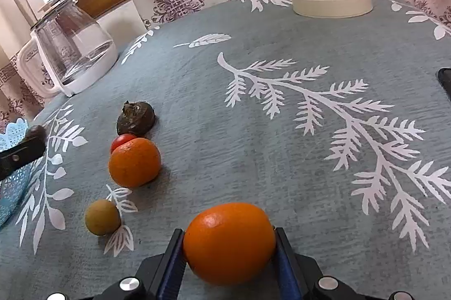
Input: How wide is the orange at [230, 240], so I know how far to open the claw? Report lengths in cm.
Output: 3.9 cm.
